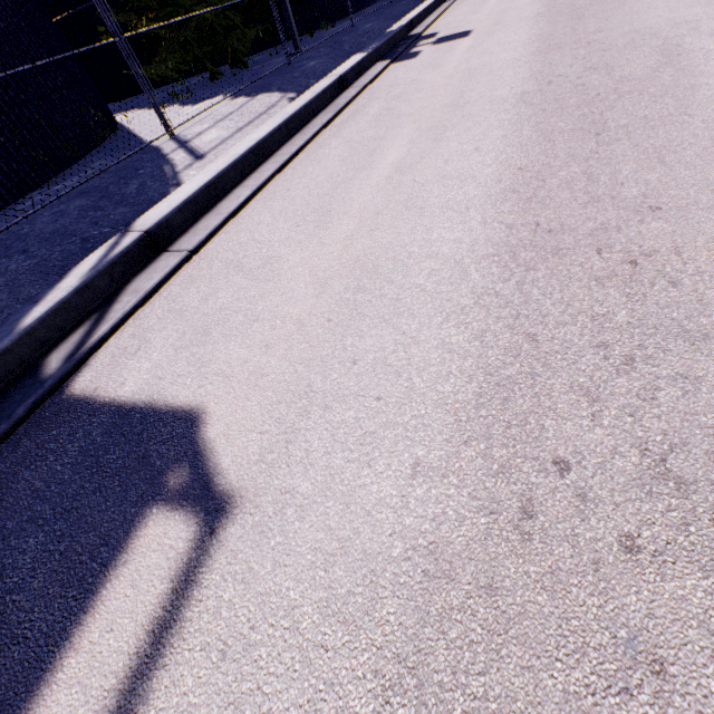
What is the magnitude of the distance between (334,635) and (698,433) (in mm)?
1433

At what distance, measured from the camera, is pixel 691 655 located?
3.03ft

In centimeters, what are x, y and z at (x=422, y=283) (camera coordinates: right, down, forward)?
(41, -45, 222)

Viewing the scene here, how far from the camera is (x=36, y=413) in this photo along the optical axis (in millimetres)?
2291

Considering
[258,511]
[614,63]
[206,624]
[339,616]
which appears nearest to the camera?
[339,616]

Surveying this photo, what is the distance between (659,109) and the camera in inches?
118

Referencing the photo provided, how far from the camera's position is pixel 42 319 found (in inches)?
103

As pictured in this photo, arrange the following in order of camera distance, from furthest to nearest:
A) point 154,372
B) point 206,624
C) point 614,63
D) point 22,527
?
point 614,63 → point 154,372 → point 22,527 → point 206,624

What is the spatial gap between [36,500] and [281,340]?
4.83 feet

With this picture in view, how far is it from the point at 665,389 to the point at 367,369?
4.08ft

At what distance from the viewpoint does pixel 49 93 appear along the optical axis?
7426 millimetres

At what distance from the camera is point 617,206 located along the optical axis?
7.41 feet

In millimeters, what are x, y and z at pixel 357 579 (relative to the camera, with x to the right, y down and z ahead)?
(2, 762, 1223)

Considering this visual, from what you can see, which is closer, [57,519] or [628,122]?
[57,519]

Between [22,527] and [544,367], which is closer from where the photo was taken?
[544,367]

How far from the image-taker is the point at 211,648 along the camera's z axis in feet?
3.91

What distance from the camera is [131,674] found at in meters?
1.20

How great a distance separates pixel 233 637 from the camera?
3.92 feet

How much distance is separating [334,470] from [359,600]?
1.58 ft

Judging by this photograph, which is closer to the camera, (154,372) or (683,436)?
(683,436)

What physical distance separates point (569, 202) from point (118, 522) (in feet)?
10.5

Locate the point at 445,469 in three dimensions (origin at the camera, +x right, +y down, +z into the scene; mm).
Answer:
(349, 441, 1404)

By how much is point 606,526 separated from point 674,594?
211 mm
